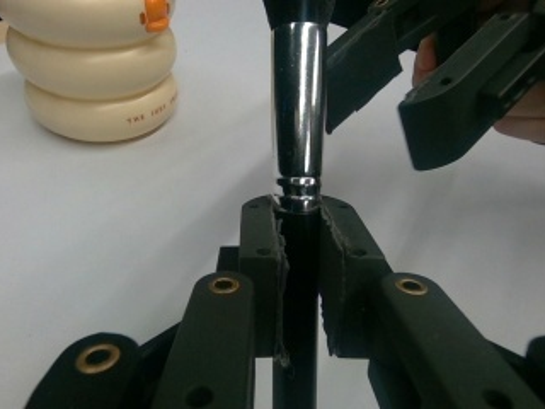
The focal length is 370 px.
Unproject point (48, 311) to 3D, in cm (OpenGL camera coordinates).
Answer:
(-10.4, -4.9, -16.7)

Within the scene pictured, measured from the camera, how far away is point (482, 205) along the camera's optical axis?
0.266m

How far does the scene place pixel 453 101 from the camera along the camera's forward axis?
0.088 m

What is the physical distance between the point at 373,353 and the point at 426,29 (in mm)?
133

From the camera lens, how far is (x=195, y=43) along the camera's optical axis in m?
0.372

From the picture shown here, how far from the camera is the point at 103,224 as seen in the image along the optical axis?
20.5 centimetres

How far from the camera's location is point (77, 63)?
0.207m

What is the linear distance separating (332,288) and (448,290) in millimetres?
160

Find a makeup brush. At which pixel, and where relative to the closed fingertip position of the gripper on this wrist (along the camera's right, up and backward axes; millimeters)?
(300, 94), offset (0, 31, 34)

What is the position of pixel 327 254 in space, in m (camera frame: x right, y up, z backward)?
(0.012, -0.011, -0.083)

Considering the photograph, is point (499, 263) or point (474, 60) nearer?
point (474, 60)

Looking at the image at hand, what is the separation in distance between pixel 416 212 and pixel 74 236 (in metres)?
0.212

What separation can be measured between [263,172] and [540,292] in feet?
0.602

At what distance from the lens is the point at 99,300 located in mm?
174

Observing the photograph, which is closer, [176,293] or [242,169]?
[176,293]

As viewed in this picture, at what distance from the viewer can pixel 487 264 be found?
228 mm

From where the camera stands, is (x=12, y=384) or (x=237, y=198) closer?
(x=12, y=384)

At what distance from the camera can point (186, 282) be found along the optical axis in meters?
0.189
